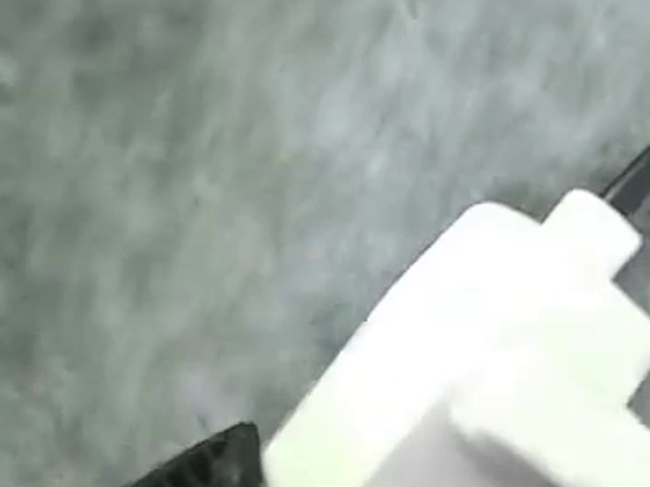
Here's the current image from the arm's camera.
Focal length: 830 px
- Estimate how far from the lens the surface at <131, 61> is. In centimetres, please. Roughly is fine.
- 11 centimeters
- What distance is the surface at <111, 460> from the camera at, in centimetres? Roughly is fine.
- 12 centimeters
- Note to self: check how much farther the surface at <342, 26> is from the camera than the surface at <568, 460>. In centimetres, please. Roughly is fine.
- 2 centimeters
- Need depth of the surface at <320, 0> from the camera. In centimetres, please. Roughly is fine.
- 11 centimeters
